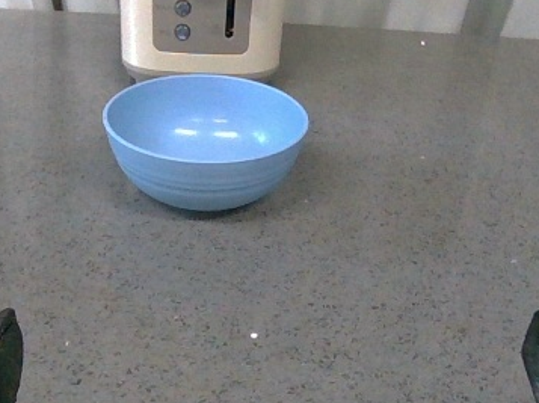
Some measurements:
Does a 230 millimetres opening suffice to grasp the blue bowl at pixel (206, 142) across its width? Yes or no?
Yes.
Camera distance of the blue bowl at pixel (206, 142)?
Roughly 45.6 centimetres from the viewpoint.
